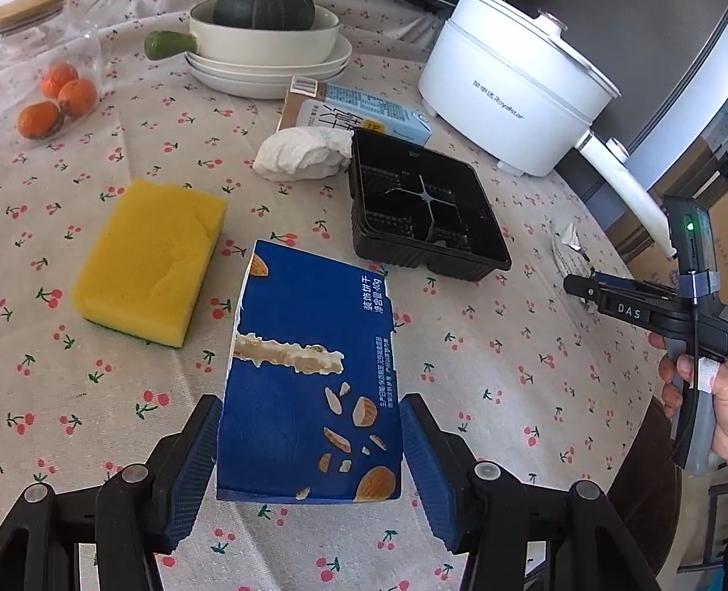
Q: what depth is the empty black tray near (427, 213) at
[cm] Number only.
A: 24.4
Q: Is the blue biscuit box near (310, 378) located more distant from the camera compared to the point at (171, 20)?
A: no
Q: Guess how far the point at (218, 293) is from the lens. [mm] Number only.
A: 190
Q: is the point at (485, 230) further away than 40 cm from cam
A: no
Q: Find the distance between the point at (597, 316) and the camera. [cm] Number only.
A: 32.0
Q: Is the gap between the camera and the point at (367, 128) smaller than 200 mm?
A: no
